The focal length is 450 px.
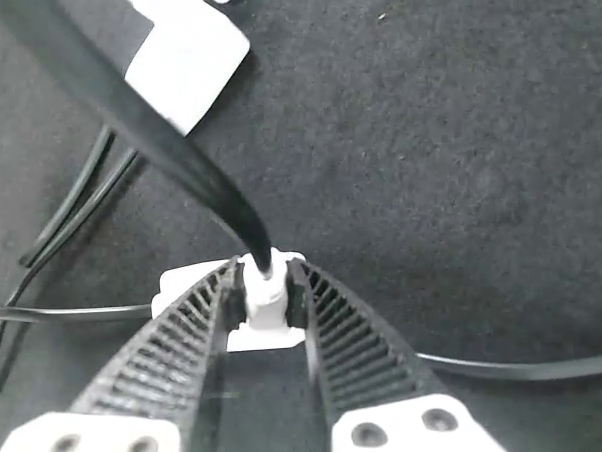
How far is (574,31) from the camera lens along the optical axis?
0.438ft

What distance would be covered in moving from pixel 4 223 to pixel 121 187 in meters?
0.059

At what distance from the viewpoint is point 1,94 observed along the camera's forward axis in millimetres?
211

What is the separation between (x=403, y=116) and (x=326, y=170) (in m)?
0.031

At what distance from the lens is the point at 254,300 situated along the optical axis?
0.120m

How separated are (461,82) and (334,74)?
4.2 centimetres

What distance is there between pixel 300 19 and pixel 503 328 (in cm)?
12.5

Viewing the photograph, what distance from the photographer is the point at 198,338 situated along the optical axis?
0.317ft

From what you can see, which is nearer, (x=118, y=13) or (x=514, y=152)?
(x=514, y=152)

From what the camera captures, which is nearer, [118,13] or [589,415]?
[589,415]

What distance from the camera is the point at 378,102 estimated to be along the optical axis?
150mm

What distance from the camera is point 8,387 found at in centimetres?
19.5

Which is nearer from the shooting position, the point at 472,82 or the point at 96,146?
the point at 472,82

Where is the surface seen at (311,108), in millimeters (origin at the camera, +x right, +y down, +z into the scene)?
(4, -41, 157)

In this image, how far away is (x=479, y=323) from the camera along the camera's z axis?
13.1 cm

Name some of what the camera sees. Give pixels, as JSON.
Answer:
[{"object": "black lead", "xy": [176, 162]}]

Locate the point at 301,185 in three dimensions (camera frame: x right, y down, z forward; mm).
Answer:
(0, -14, 155)

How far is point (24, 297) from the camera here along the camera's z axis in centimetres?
19.7
